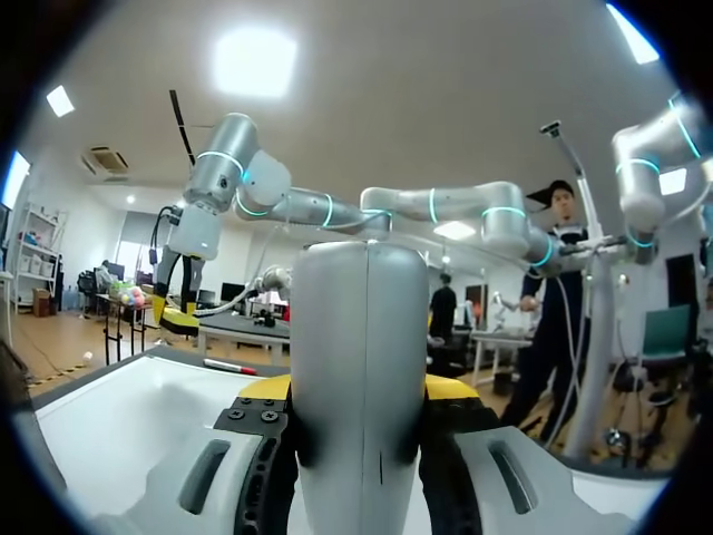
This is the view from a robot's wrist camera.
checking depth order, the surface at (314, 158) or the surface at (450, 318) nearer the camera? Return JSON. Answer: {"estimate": "surface at (314, 158)"}
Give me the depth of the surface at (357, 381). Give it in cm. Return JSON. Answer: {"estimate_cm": 6.8}
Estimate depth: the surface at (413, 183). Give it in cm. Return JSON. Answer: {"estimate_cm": 287.2}
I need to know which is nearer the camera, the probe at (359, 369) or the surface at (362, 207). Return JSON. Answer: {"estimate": "probe at (359, 369)"}
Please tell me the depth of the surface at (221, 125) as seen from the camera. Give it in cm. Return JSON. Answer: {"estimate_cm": 31.5}
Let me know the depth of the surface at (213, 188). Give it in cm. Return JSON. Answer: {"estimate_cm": 31.0}
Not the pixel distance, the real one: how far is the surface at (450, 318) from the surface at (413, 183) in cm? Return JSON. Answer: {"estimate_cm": 194.2}
